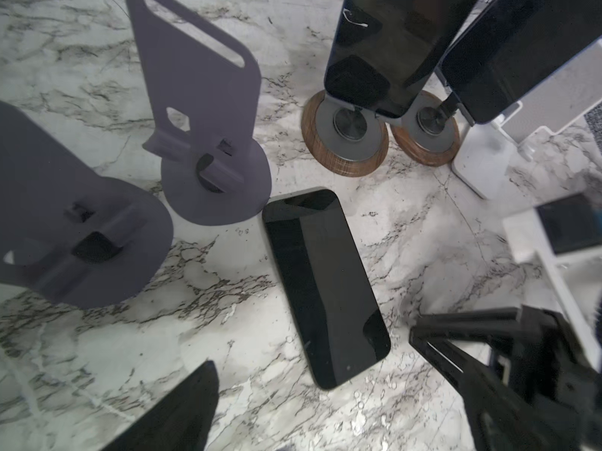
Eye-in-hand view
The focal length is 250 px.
Q: Hey, if I nudge the gripper 300 millimeters forward, are the fingertips going to end up short of the dark phone located at [525, 36]?
A: no
Q: The bare grey phone stand located at [70, 233] is where the dark phone located at [525, 36] has to end up. Which way does it move, left or right?
A: left
Q: Is the bare grey phone stand located at [70, 233] farther from the camera or closer to it than the dark phone located at [525, 36]?
A: closer
Q: Down or up in the image: which way moves the gripper toward the bare grey phone stand located at [70, 233]?
A: up
